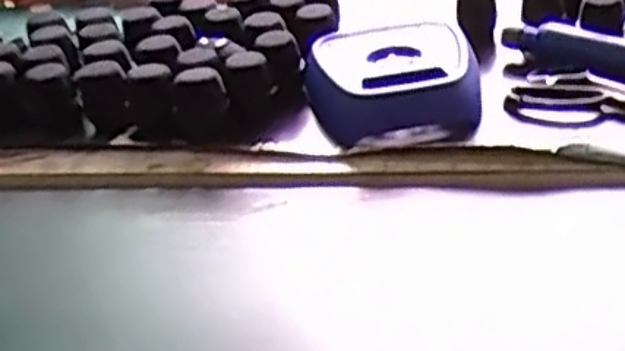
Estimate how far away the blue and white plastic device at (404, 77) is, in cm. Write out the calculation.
Endpoints: (306, 94), (480, 74)
Real span: about 17.1 cm
Apparent span = sqrt((480 - 306)^2 + (94 - 74)^2) = 175 px
Focal length: about 900 px
Depth = focal length * real span / apparent span = 900 * 17.1 / 175 = 87.9 cm
